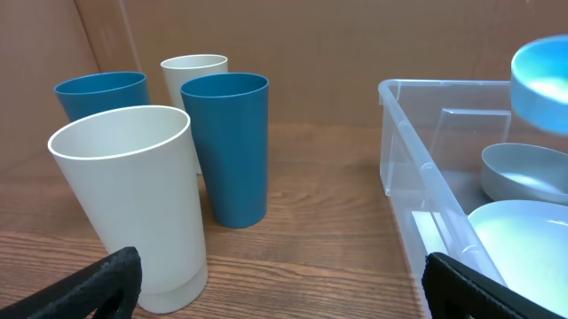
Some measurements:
**Question:** Is it true that the white cup located at column 135, row 160 is anywhere but the right half of the image?
**Answer:** yes

**Question:** Along the camera's left-right direction, which way would the white cup located at column 135, row 160 have to move to get closer to the blue cup located at column 225, row 97: right or left?
**Answer:** right

**Question:** Would an on-camera flash light the blue cup located at column 225, row 97 more strongly than the white cup located at column 135, row 160?
**Answer:** no

**Question:** If only the right half of the picture were kept, would the part of the container located at column 448, row 118 be cropped out?
**Answer:** no

**Question:** After spinning the image half a turn, is the container located at column 448, row 118 on the left-hand side?
**Answer:** yes

**Question:** Should the photographer's focus distance for the blue cup located at column 225, row 97 be set nearer or farther compared with that for the white cup located at column 135, row 160?
**Answer:** farther

